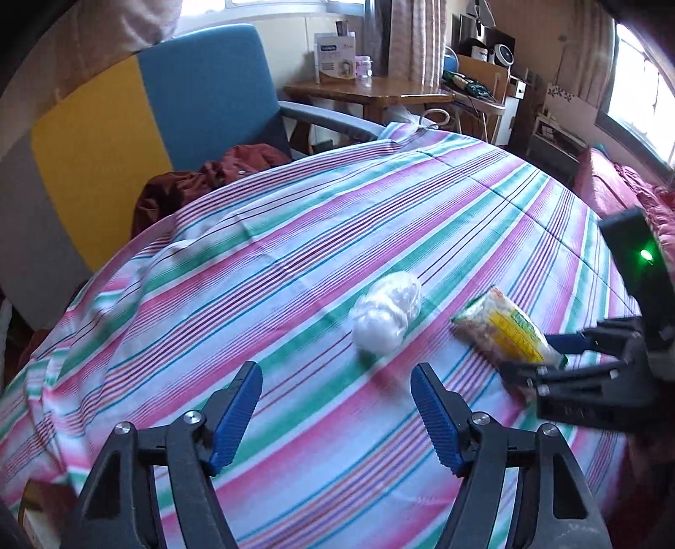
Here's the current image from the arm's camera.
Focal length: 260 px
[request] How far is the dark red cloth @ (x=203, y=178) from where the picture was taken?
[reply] 391 mm
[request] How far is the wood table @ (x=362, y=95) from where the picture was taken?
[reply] 607 mm
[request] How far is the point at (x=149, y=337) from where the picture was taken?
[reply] 192 mm
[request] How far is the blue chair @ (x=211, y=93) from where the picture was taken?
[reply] 492 mm
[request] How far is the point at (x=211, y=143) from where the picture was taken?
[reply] 582 mm
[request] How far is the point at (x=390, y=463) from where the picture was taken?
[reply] 142 mm
